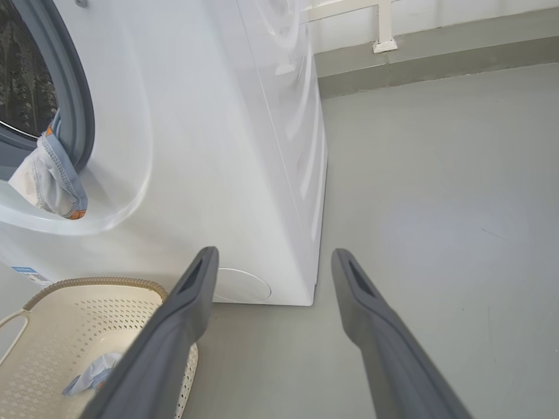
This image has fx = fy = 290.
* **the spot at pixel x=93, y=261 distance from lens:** 0.416 metres
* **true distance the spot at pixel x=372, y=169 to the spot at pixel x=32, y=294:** 0.792 metres
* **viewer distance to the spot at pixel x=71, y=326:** 0.460 metres
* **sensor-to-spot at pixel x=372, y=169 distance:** 0.601 metres
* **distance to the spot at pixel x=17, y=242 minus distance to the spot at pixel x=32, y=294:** -0.181 metres
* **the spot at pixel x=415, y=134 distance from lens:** 0.641 metres
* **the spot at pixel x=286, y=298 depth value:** 0.415 metres
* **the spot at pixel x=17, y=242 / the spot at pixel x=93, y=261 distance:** 0.130 metres
